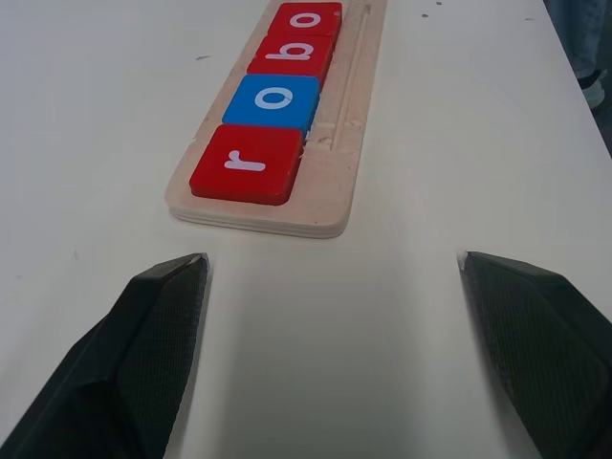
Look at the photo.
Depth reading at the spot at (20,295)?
0.105 m.
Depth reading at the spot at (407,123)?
0.144 m.
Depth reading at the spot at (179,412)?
0.086 m.
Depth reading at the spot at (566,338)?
0.064 m.
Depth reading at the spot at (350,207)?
0.108 m.
